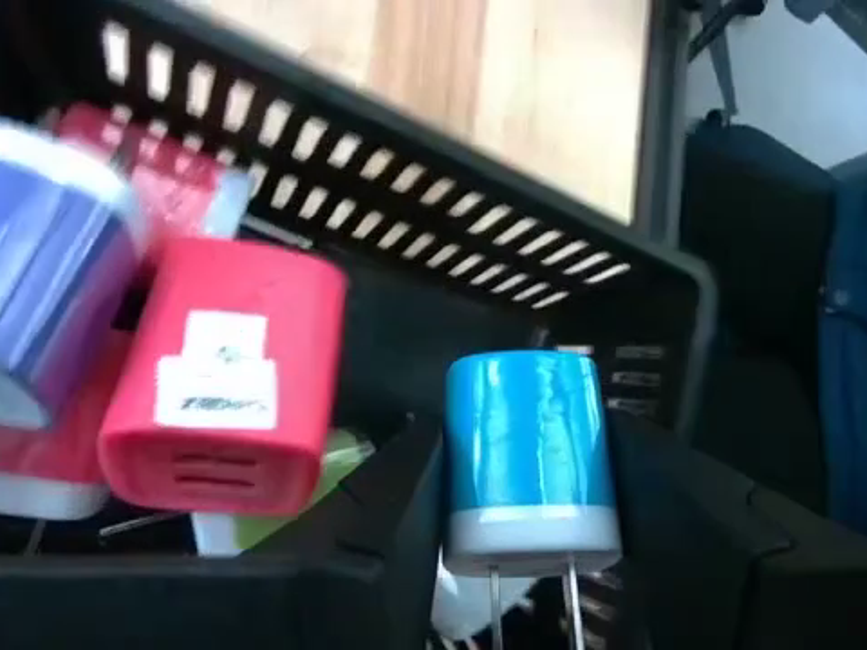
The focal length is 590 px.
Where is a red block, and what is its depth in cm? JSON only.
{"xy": [219, 398], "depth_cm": 8.8}
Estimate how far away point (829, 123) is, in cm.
151.9
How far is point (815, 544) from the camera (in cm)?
6.0
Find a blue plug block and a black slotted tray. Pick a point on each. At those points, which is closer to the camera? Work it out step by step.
Blue plug block: at (524, 450), depth ≈ 9.4 cm
Black slotted tray: at (490, 235), depth ≈ 13.8 cm
Compare the depths: 9.4 < 13.8
Closer to the camera: blue plug block
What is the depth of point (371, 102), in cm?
10.8
